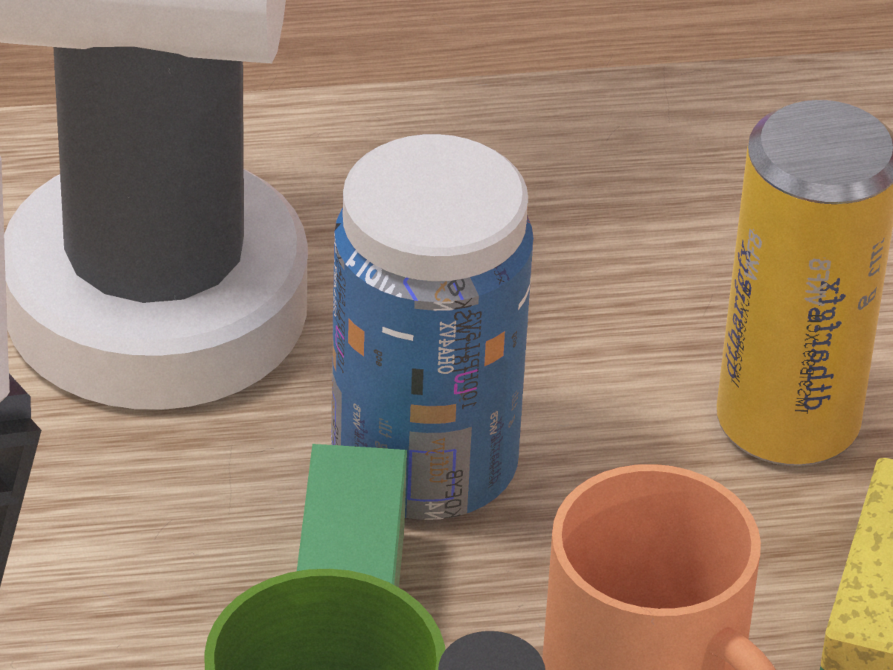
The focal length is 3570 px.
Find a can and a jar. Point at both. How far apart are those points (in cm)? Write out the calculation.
Can: pixel (807, 281), depth ≈ 122.5 cm
Jar: pixel (433, 317), depth ≈ 119.1 cm
Gap across the image ≈ 12.9 cm
Depth gap = 122.5 - 119.1 = 3.4 cm
Total distance = √(gap across the image² + depth gap²) = √(12.9² + 3.4²) = 13.3 cm
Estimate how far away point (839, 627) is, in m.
1.200
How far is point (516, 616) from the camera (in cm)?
123.4
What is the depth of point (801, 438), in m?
1.277
